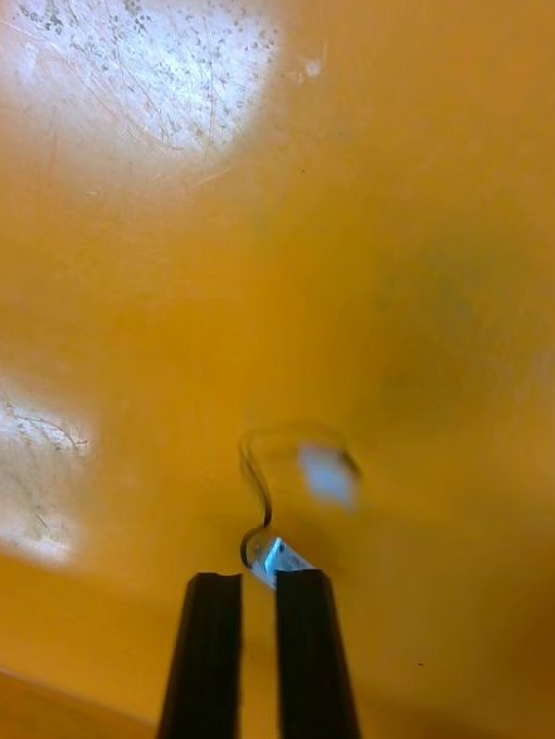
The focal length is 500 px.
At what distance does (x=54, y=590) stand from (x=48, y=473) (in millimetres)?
45

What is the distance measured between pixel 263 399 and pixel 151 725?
5.38 inches

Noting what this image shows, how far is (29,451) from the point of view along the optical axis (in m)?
0.14

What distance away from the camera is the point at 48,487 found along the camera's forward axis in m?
0.15

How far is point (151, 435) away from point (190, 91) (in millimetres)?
91

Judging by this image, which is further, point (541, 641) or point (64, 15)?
point (541, 641)

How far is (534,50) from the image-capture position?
0.11m

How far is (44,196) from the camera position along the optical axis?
0.397 ft

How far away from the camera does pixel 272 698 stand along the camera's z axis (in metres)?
0.17

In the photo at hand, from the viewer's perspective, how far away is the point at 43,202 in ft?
0.40

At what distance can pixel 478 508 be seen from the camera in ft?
0.48

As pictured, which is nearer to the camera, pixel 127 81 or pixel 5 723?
pixel 127 81

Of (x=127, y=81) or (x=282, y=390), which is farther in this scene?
(x=282, y=390)

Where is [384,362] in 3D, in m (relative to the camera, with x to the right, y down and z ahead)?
(0.029, -0.002, 0.133)

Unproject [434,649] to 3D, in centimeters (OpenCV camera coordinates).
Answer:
(5.2, 9.2, 16.5)

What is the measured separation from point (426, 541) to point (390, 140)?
0.11m

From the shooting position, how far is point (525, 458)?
14.1cm

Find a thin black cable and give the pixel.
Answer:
[256,487]
